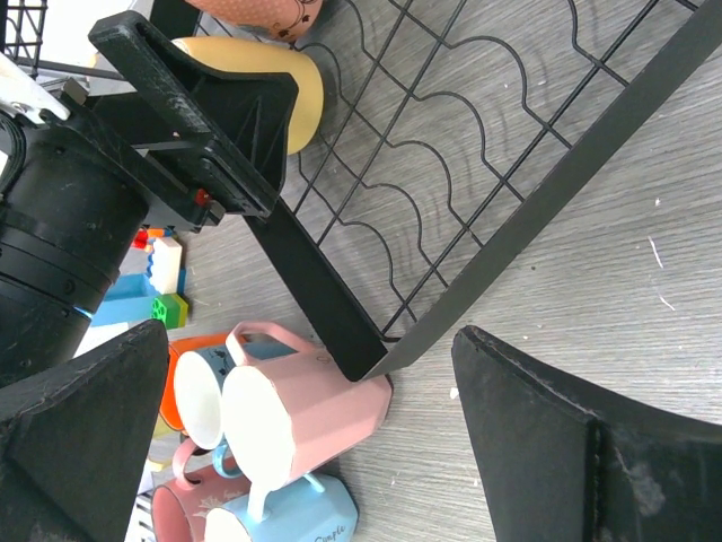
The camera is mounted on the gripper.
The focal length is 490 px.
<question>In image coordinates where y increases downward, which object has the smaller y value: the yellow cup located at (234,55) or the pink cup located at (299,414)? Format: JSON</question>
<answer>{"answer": "the yellow cup"}</answer>
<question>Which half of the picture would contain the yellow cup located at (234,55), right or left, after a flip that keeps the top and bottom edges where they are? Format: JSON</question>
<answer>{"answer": "right"}</answer>
